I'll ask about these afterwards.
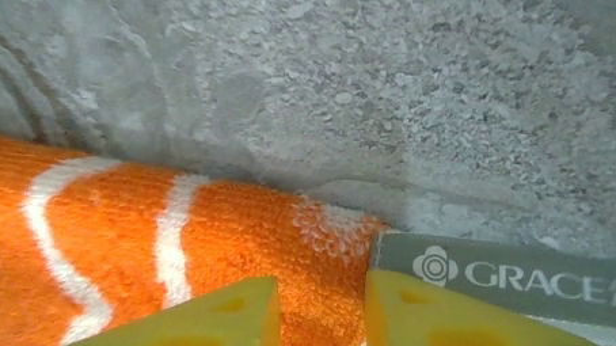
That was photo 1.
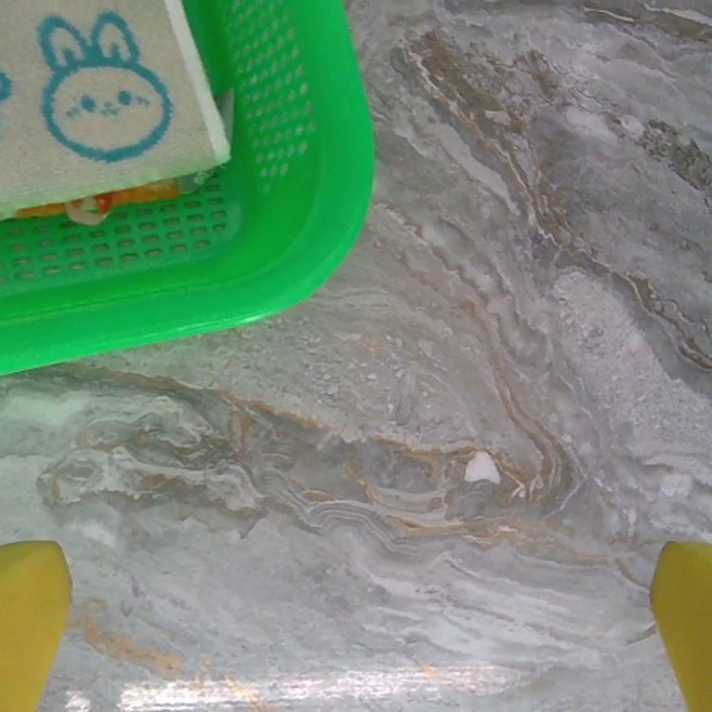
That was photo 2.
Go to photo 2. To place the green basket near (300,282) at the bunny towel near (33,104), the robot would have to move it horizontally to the left in the image.
